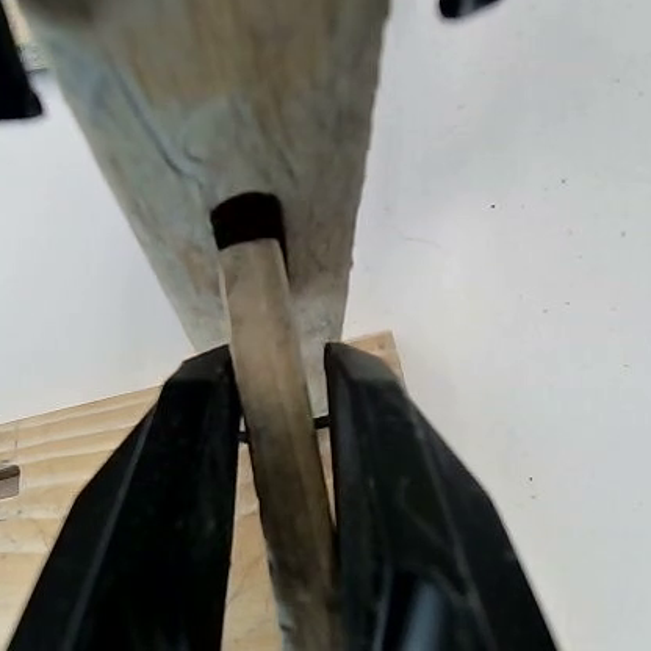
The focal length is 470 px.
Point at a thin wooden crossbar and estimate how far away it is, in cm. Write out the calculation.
Location: (276, 432)
Endpoints: (251, 452), (316, 441)
Size in the image = sqrt((316 - 251)^2 + (452 - 441)^2) = 66 px
Physical size: about 1.1 cm
Depth = focal length * physical size / size in the image = 470 * 1.1 / 66 = 7.8 cm
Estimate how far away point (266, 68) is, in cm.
6.5
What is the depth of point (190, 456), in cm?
6.9
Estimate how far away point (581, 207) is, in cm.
20.2
